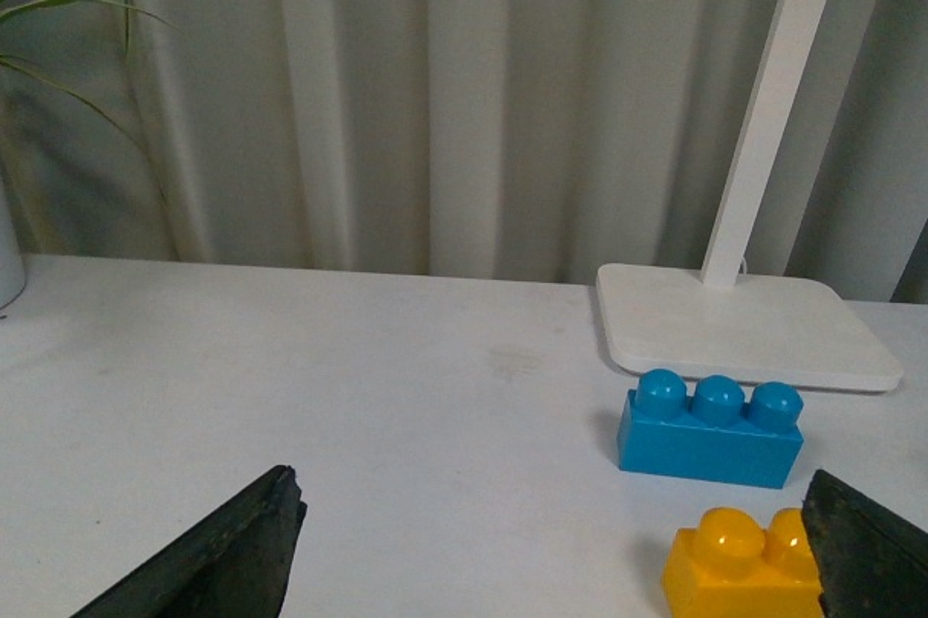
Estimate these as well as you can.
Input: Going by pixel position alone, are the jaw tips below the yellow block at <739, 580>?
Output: no
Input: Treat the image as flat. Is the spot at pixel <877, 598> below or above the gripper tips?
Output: below
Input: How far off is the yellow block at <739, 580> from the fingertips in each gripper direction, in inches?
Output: 3.8 inches right; 5.4 inches down; 4.0 inches forward
